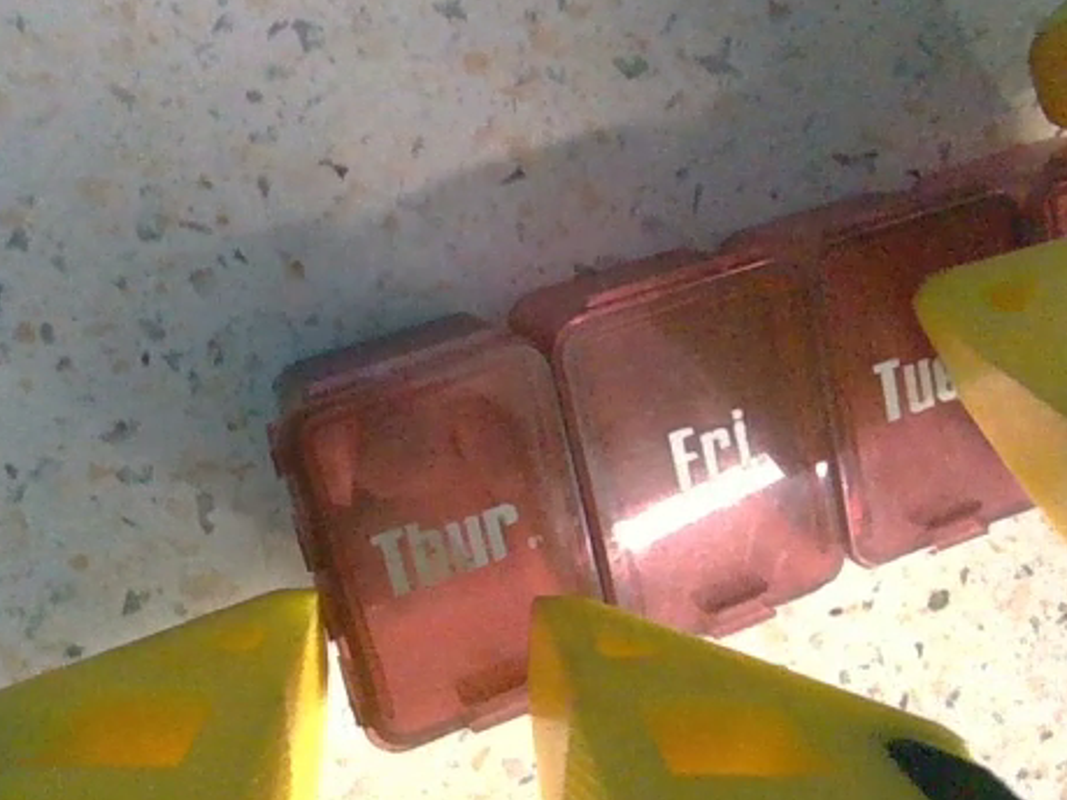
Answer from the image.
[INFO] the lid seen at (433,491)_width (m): 0.027
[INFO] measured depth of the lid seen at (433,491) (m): 0.088
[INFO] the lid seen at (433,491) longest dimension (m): 0.040
